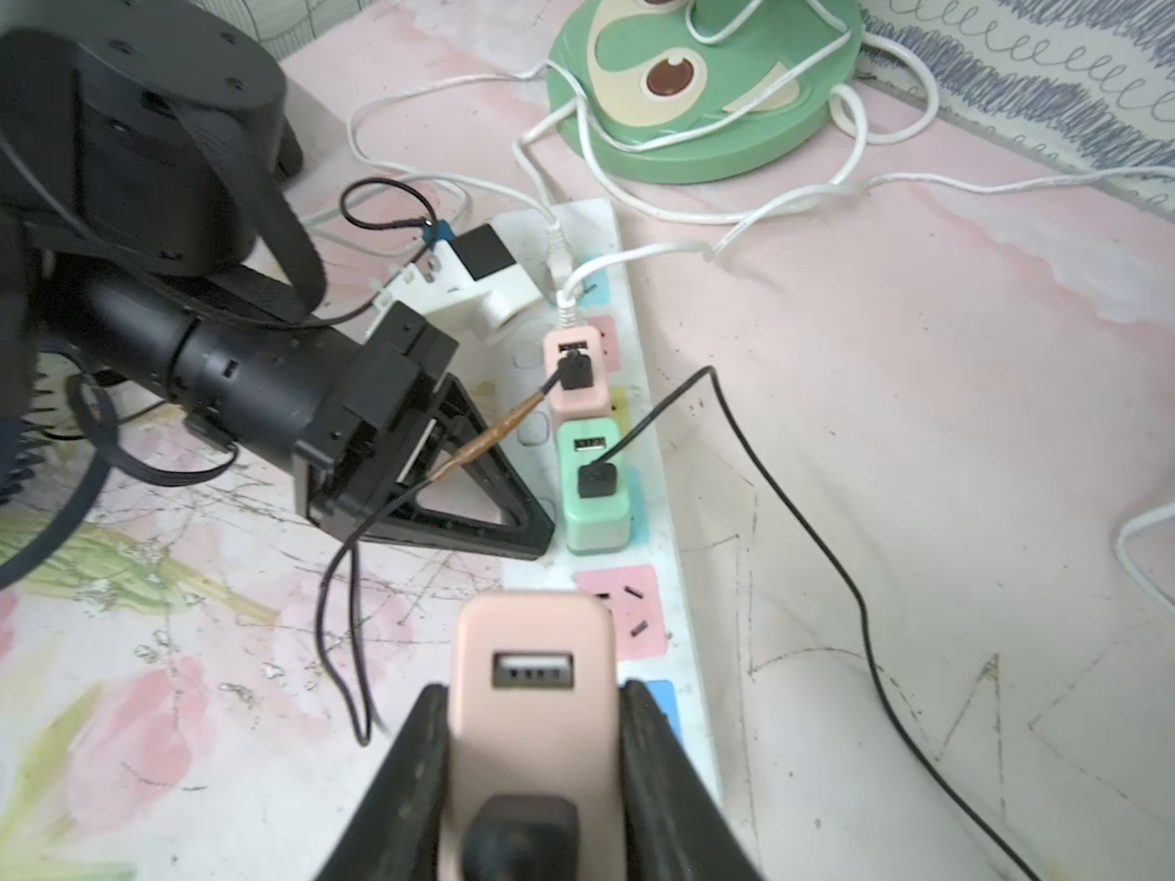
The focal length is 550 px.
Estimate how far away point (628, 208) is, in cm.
37.2
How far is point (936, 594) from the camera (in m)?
0.24
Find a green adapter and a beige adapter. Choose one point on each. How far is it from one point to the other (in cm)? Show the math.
Green adapter: at (597, 509), depth ≈ 20.5 cm
Beige adapter: at (532, 689), depth ≈ 8.4 cm
Offset across the image ≈ 2.6 cm
Depth offset = 20.5 − 8.4 = 12.1 cm
Total distance = √(offset across the image² + depth offset²) = √(2.6² + 12.1²) = 12.4 cm
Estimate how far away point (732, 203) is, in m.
0.36
